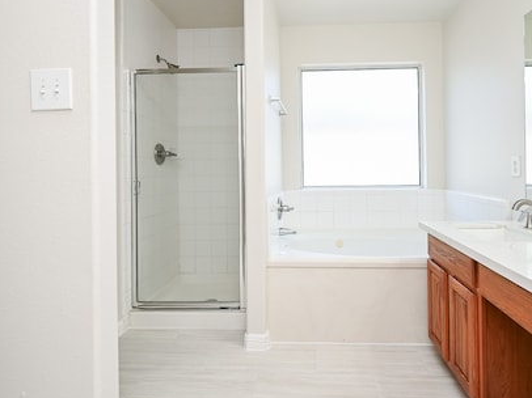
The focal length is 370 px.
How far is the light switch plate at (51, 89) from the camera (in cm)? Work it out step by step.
Edge pixels: (51, 68), (51, 111)
True size ≈ 12.9 cm
Apparent size = 111 − 68 = 43 px
Depth = focal length × true size / apparent size = 370 × 12.9 / 43 = 111.0 cm
